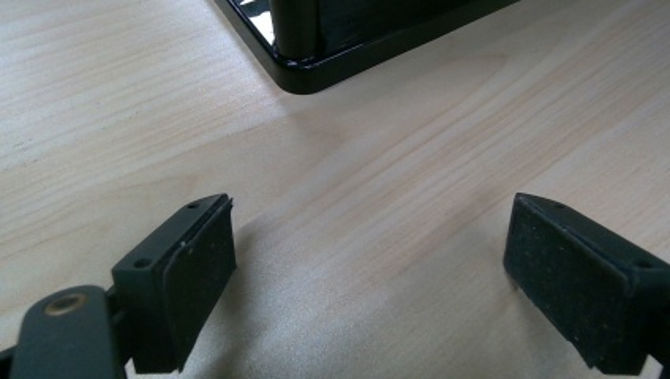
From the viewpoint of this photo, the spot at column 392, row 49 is 5.5 inches away.
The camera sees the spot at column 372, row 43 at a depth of 5.2 inches.
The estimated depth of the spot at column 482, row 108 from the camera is 5.2 inches.
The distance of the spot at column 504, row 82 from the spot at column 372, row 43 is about 2.2 inches.
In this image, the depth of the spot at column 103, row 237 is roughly 4.2 inches.
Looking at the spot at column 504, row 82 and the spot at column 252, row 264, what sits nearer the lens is the spot at column 252, row 264.
